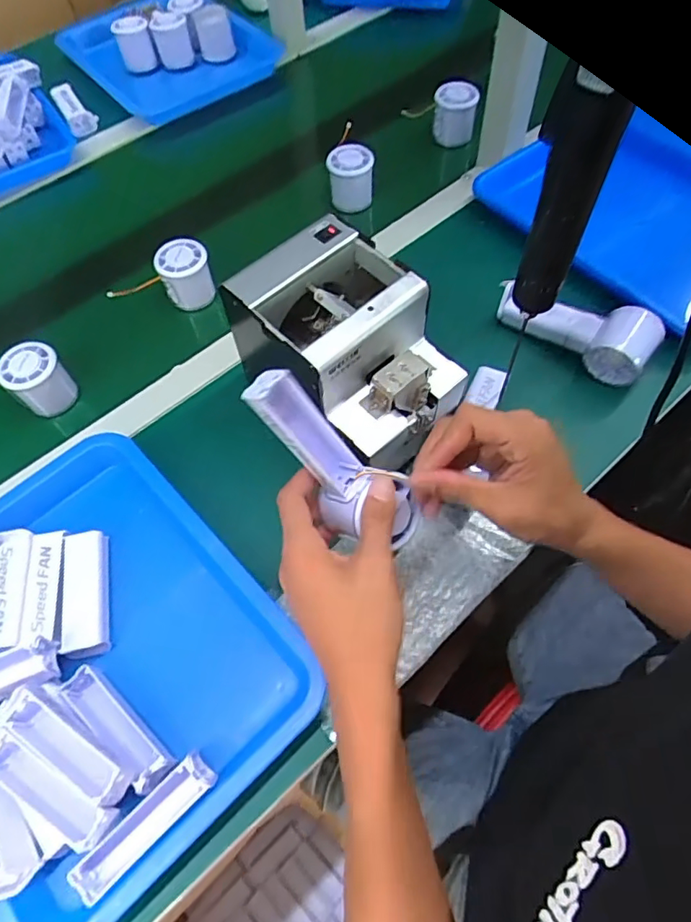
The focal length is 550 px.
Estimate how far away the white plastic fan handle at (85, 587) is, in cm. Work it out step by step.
Opposite edges: (85, 531), (84, 658)
Actual span ≈ 10.7 cm
Span in pixels = √((85 − 84)² + (658 − 531)²) = 127 px
Depth = focal length × actual span ÷ span in pixels = 550 × 10.7 ÷ 127 = 46.3 cm
